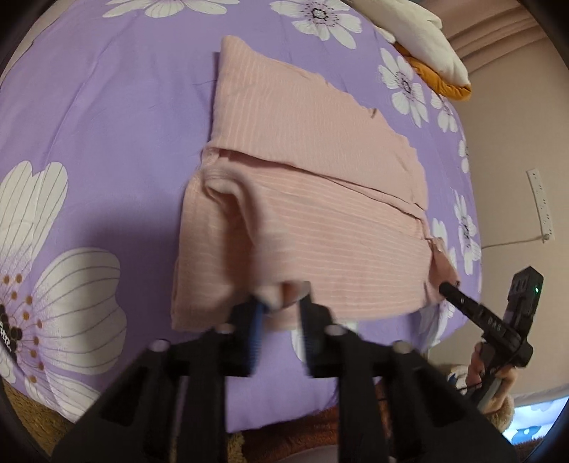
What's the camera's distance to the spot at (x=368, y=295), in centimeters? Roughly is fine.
approx. 17 cm
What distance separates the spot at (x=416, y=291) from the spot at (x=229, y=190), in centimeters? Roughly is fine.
approx. 24 cm
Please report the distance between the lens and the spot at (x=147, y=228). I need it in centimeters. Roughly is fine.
approx. 11 cm
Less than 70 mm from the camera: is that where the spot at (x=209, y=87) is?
nope
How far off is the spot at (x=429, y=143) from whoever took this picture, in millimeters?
approx. 436 mm
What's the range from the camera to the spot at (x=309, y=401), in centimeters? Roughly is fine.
approx. 14 cm
